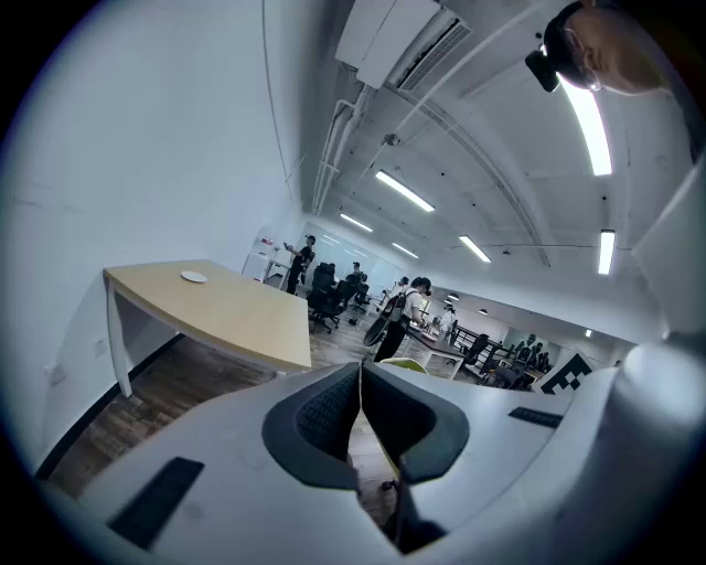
The range from the camera to the spot at pixel column 474, row 305 is 5.2 m.
The scene depth at the spot at pixel column 479, row 249 is 2.9 m.
The estimated depth of the spot at pixel column 405, row 232 from the camera is 5.1 m.
Between the spot at pixel column 413, row 265 and the spot at pixel column 278, row 214, the one that comes first in depth is the spot at pixel column 278, row 214.
The segment joining the spot at pixel column 413, row 265 and the spot at pixel column 474, row 305 has a length of 2.8 m.
